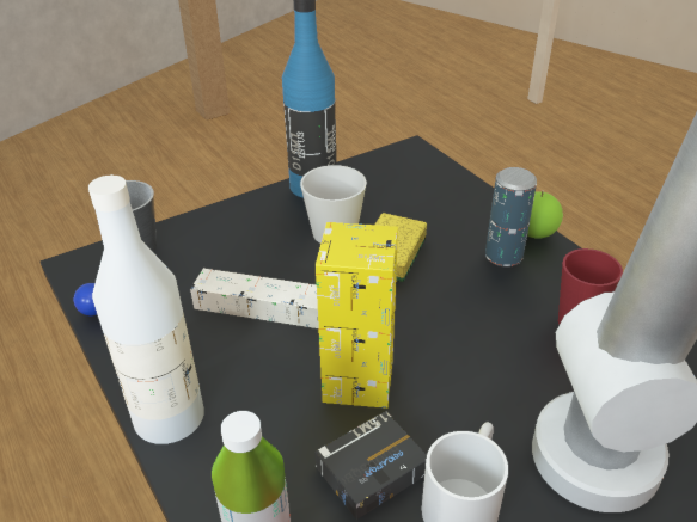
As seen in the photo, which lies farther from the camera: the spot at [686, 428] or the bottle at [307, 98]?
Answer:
The bottle at [307, 98].
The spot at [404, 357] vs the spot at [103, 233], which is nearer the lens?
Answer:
The spot at [103, 233].
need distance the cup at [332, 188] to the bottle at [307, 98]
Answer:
About 13.2 centimeters.
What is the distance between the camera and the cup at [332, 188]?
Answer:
About 104.4 centimeters.
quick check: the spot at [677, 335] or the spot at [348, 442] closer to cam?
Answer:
The spot at [677, 335].
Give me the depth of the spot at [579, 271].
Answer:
About 87.8 centimeters.
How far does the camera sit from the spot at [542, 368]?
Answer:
About 83.5 centimeters.
